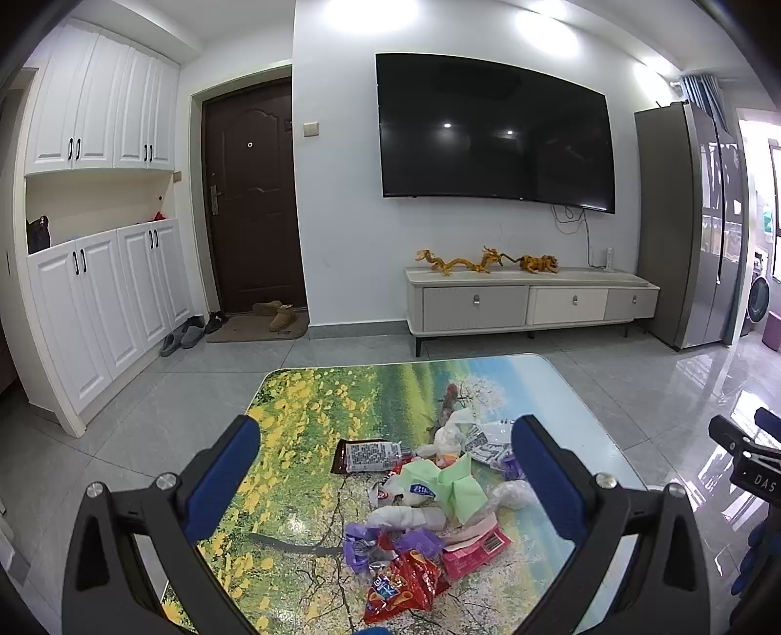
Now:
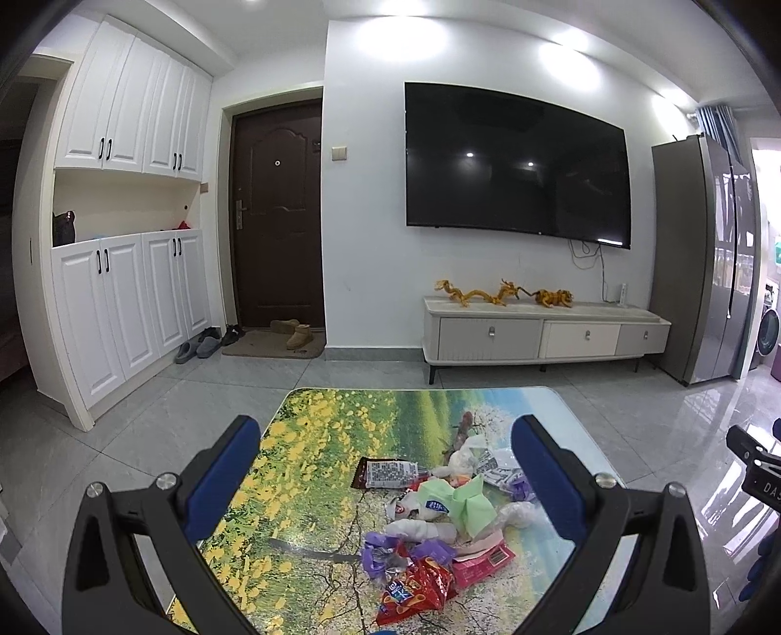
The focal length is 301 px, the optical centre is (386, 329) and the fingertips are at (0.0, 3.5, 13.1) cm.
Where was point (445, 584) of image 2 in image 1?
[433, 580]
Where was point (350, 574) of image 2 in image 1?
[334, 569]
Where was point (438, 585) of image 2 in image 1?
[425, 582]
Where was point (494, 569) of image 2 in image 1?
[489, 557]
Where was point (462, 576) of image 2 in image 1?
[455, 567]
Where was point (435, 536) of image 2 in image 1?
[422, 523]
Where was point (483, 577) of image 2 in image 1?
[477, 566]
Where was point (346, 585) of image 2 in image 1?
[331, 581]
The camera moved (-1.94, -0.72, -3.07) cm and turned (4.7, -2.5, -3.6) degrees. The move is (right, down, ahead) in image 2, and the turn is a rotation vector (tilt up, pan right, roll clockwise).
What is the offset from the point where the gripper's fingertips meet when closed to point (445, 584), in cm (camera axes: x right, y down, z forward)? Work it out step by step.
Same point in image 1: (433, 580)
Lens distortion: too large to triangulate
Depth by eye ~ 18.2 cm
Right of the camera ~ 5.0 cm
Down from the camera ~ 21.5 cm
Offset = (right, down, depth) - fingertips = (5.0, 21.5, 18.2) - (0.0, 3.5, 13.1) = (5.0, 18.0, 5.1) cm
Would closing now pinch that exact spot? no
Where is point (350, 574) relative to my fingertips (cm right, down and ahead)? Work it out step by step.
Same point in image 1: (334, 569)
Lens distortion: too large to triangulate
Depth by eye ~ 23.7 cm
Right of the camera ~ -3.8 cm
Down from the camera ~ 25.8 cm
Offset = (right, down, depth) - fingertips = (-3.8, 25.8, 23.7) - (0.0, 3.5, 13.1) = (-3.8, 22.3, 10.6) cm
Would closing now pinch that exact spot? no
